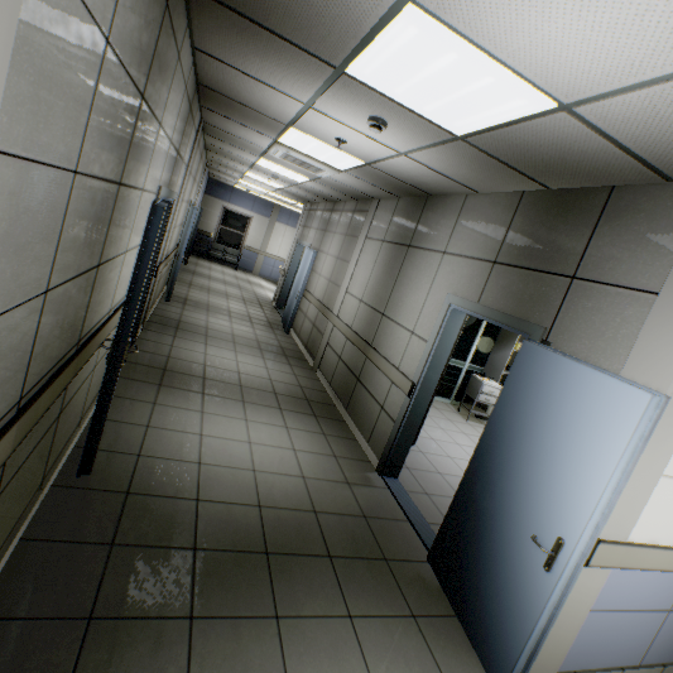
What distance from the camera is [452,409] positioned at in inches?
329

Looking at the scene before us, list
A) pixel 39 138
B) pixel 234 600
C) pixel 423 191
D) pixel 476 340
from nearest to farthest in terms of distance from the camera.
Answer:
pixel 39 138 < pixel 234 600 < pixel 423 191 < pixel 476 340

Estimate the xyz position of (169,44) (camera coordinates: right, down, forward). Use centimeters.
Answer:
(-102, -180, 248)

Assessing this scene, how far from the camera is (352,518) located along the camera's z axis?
12.1 ft

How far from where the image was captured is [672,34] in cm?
136

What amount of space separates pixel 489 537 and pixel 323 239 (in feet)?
25.2

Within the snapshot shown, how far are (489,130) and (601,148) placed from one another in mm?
708

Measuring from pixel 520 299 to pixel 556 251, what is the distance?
462 mm

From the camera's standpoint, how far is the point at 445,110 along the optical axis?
103 inches

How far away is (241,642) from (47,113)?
2.60m

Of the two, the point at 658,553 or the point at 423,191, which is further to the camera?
the point at 423,191

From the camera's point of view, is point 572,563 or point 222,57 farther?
point 222,57

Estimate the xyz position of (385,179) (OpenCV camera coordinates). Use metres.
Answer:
(0.66, -2.07, 5.25)

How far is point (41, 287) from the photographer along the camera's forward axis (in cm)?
159

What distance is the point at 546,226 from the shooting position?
3.29m

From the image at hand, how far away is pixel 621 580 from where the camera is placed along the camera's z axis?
8.50 feet

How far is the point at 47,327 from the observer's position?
5.95ft

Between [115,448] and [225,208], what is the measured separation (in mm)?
15806

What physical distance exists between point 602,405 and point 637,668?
2.23 m

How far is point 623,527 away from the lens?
2.38 meters

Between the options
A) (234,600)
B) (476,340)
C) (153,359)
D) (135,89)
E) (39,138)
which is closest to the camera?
(39,138)

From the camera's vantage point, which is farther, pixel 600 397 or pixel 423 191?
pixel 423 191

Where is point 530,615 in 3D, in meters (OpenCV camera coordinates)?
(1.16, 1.65, 2.39)
